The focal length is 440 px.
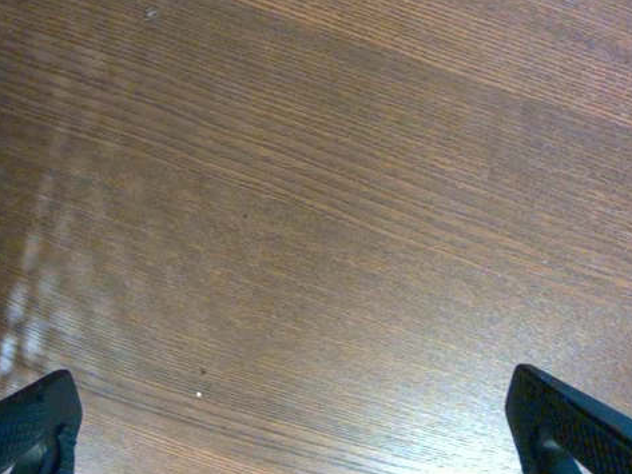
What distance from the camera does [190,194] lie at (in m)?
0.27

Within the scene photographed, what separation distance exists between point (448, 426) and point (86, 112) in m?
0.31

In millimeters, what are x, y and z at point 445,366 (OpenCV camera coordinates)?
(83, 83, 282)

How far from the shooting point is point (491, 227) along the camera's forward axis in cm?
27.2

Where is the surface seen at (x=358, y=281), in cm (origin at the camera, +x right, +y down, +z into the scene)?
(2.7, 2.8, 27.6)

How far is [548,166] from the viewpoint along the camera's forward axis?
267mm

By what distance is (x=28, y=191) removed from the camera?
0.884 ft

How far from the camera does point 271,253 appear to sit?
0.27 meters

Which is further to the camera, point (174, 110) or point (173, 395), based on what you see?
point (173, 395)

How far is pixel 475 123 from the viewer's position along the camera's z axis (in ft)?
0.87

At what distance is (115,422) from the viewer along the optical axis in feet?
0.94

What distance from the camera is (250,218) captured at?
0.27 m

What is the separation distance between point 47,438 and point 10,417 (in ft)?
0.04

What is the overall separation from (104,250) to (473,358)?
0.811 ft

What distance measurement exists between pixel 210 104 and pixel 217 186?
0.05 metres

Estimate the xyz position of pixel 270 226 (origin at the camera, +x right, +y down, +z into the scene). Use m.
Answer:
(-0.029, -0.007, 0.272)

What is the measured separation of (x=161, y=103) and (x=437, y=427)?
0.896 feet

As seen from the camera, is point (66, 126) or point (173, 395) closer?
point (66, 126)

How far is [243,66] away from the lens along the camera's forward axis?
26.1cm

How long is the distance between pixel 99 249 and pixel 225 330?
0.318 ft
